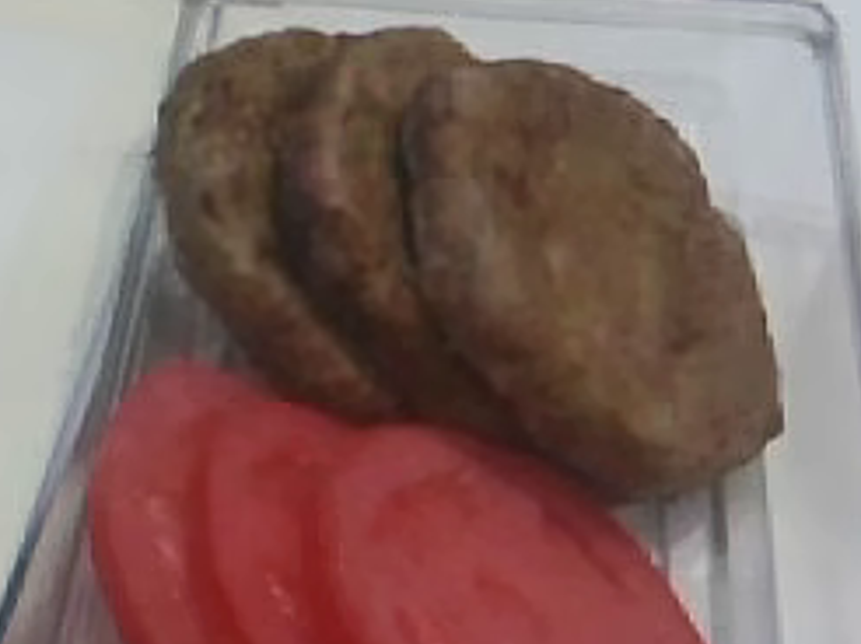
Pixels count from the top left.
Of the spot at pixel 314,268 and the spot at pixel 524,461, the spot at pixel 524,461 is lower.
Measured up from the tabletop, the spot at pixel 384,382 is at 0.036 meters.
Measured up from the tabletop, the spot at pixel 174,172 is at 0.057 meters.
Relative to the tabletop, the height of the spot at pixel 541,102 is 0.055 meters.
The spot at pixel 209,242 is 0.054 meters above the tabletop.
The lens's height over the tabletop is 0.269 meters.
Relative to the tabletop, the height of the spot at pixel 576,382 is 0.046 meters.
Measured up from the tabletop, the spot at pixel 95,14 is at 0.000 meters.
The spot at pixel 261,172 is 0.054 meters above the tabletop.
